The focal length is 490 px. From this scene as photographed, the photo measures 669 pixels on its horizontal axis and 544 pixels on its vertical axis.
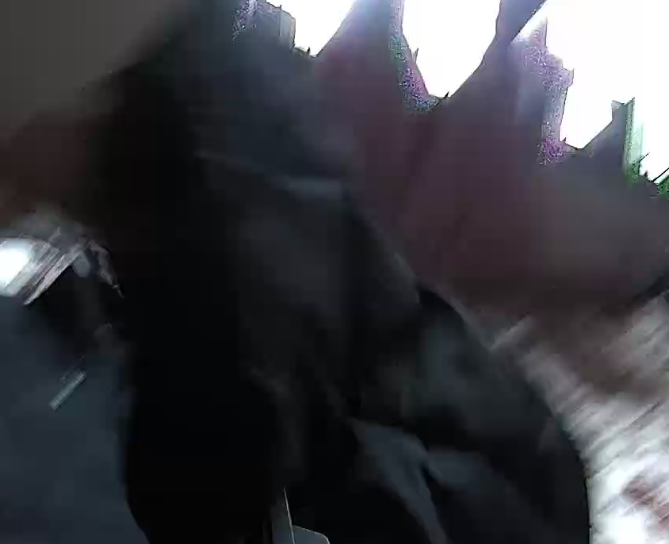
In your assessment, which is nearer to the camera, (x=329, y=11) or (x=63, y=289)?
(x=63, y=289)

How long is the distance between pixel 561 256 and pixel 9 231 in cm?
133.2

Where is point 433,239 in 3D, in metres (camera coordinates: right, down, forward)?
(0.243, -0.085, 1.195)

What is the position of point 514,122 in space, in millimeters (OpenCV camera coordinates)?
(464, -388, 1152)

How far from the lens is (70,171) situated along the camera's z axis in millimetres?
1332

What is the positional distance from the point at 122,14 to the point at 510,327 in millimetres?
1341

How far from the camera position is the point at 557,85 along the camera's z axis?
3.854 ft

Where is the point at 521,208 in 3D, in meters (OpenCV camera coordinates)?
(0.472, -0.173, 1.176)

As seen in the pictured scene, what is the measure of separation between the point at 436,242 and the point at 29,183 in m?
1.212

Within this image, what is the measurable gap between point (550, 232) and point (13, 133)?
1616 mm

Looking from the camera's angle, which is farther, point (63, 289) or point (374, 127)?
point (374, 127)

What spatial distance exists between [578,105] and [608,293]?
1.680ft

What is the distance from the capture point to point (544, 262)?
1.206 meters

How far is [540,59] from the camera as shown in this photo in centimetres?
115.8

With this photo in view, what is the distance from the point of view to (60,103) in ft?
4.264

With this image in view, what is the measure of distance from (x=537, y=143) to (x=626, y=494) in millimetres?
870

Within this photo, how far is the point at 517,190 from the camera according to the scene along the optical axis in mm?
1170

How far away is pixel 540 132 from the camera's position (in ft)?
3.804

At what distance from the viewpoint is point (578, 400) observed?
0.819 m

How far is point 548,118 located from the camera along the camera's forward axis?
1.171 m

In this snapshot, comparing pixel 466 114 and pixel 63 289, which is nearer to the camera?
pixel 63 289
